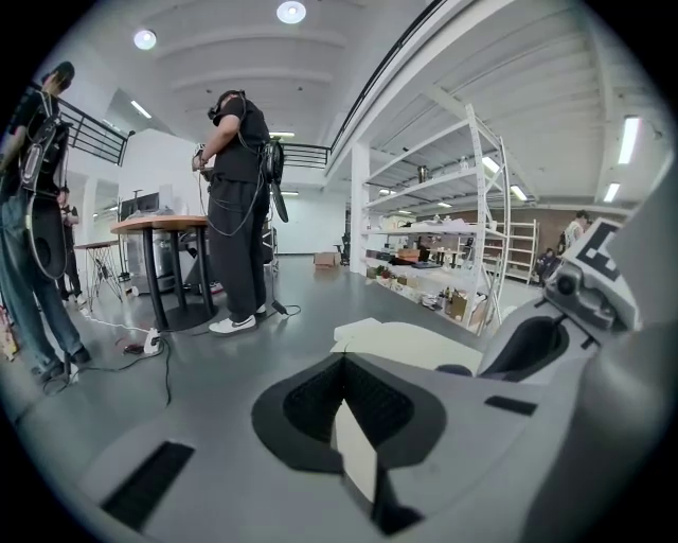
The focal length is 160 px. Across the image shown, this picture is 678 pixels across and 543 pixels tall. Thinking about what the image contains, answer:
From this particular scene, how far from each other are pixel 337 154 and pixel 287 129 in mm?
3878

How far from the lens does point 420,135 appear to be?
2.219 meters

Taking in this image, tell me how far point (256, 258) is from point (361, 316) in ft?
3.001

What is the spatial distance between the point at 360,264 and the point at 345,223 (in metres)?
3.721

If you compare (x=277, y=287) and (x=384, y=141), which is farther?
(x=384, y=141)

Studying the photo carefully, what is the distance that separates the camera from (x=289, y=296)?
5.489 ft

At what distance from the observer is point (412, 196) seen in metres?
1.709

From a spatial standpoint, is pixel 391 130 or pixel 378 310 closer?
pixel 378 310

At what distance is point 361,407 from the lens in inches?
3.22

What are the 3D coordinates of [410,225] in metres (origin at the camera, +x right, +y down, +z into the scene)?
(0.764, -0.522, 1.634)

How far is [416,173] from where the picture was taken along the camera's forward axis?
1.902m

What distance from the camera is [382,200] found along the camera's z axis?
6.580ft

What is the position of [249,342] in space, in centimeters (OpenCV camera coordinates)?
(-55.0, 41.7, 84.4)

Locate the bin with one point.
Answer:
[420, 340]

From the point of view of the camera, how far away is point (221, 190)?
69.8cm

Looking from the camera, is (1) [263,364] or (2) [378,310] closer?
(1) [263,364]

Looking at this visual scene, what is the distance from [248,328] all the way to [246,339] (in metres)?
0.144

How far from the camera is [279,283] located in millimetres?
2132
